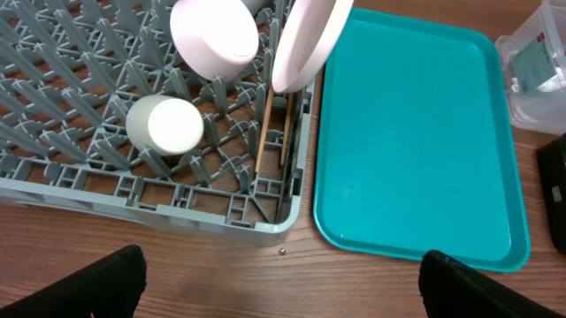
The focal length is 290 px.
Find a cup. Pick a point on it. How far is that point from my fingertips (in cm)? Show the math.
Where the fingertips would meet: pixel (280, 261), depth ≈ 9.5 cm
Cup: pixel (165, 125), depth ≈ 29.0 cm
Forward = object depth - fingertip depth = 29.0 - 9.5 = 19.5 cm
Right of the fingertips ≈ -11.8 cm
Down from the fingertips ≈ -6.8 cm
Distance = √(forward² + right² + down²) = √(19.5² + (-11.8)² + (-6.8)²) = 23.8 cm
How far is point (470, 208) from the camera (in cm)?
41.2
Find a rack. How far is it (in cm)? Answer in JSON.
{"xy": [53, 79], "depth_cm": 41.0}
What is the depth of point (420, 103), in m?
0.47
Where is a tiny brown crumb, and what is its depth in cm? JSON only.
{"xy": [282, 252], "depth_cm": 36.6}
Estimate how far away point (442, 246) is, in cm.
39.0
